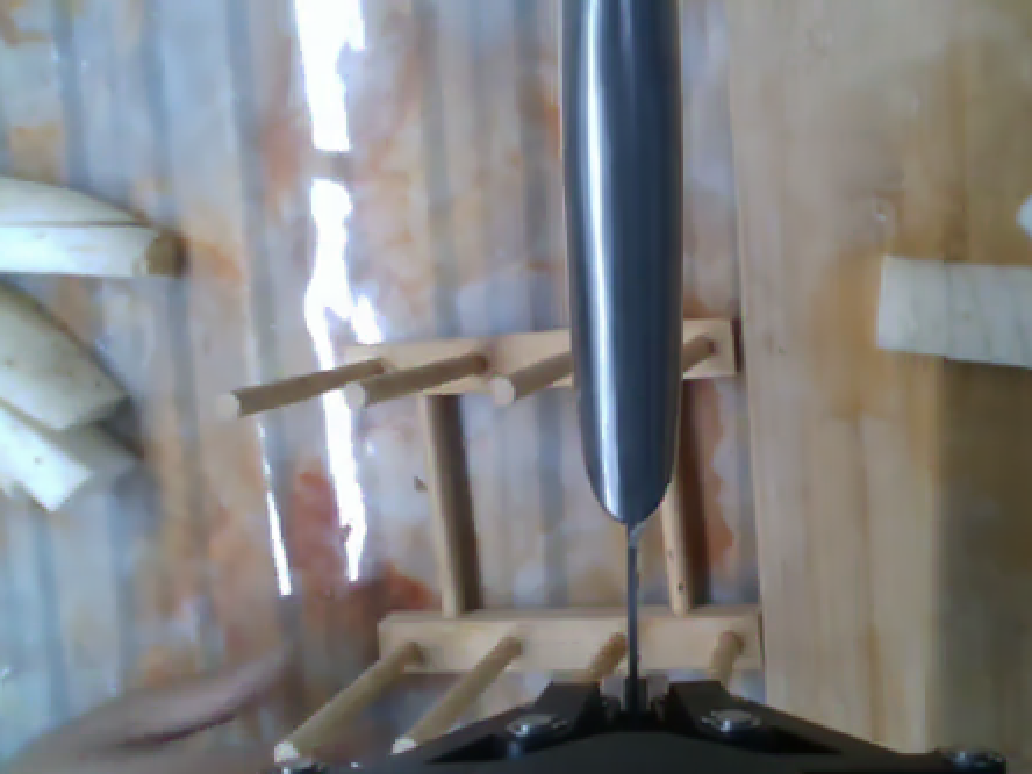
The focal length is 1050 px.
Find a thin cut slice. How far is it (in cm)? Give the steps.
Location: (963, 312)
Edges: (980, 361), (986, 266)
Size in the image = √((986 - 980)² + (361 - 266)²) = 95 px
True size ≈ 3.2 cm
Depth = focal length · true size / size in the image = 1050 · 3.2 / 95 = 35.4 cm
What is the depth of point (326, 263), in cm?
42.3
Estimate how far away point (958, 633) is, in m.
0.37
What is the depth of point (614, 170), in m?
0.14
